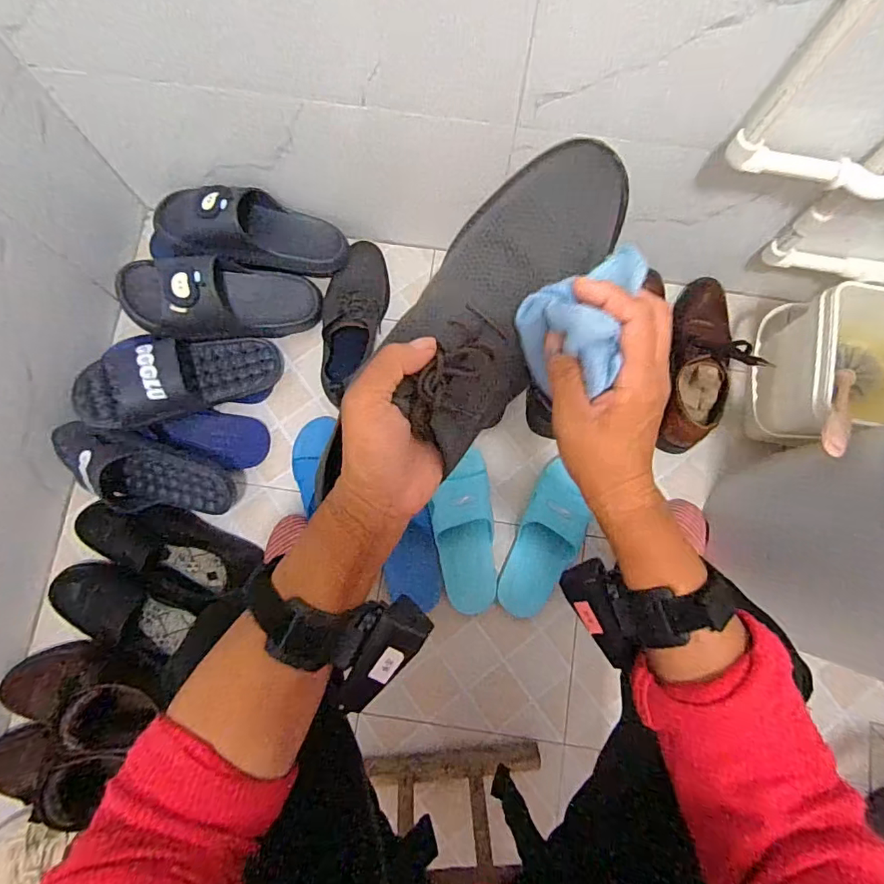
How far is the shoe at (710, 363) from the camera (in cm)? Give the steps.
Opposite edges: (703, 277), (681, 454)
Physical size across the line of sight ≈ 27.3 cm
Apparent size = √((703 − 681)² + (454 − 277)²) = 178 px
Focal length ≈ 510 px
Distance = focal length × physical size ÷ apparent size = 510 × 27.3 ÷ 178 = 78.2 cm
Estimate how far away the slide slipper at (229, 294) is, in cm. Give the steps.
Opposite edges: (117, 298), (321, 298)
Physical size across the line of sight ≈ 30.3 cm
Apparent size = 321 − 117 = 204 px
Distance = focal length × physical size ÷ apparent size = 510 × 30.3 ÷ 204 = 75.8 cm
